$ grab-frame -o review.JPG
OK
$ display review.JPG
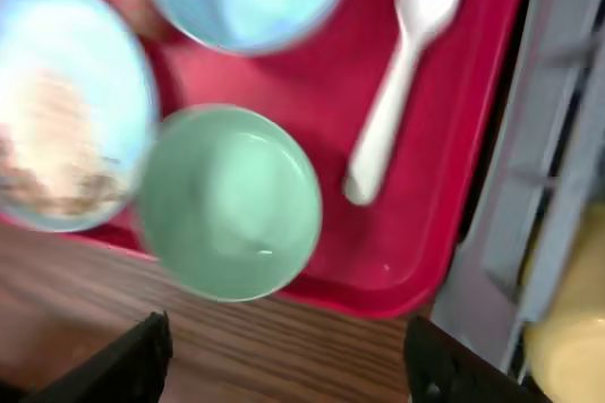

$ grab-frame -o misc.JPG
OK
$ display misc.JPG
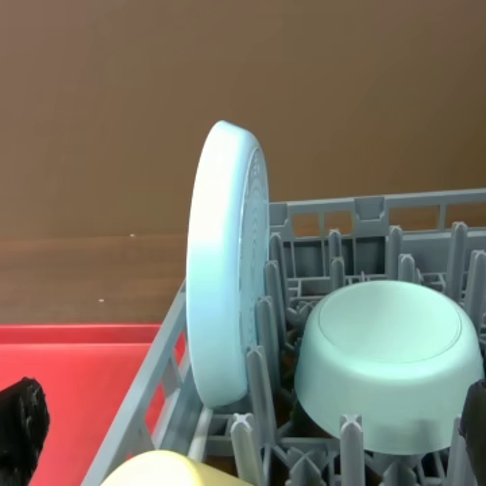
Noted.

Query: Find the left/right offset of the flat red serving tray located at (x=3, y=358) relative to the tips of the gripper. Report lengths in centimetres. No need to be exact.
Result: 25 cm left
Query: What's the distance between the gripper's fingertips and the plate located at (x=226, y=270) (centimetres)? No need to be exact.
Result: 11 cm
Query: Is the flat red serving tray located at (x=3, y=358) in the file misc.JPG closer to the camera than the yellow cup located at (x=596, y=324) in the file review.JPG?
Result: No
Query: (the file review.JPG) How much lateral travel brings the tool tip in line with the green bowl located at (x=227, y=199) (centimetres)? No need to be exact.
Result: 4 cm left
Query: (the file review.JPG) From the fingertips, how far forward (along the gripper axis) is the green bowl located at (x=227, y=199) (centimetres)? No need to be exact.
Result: 17 cm
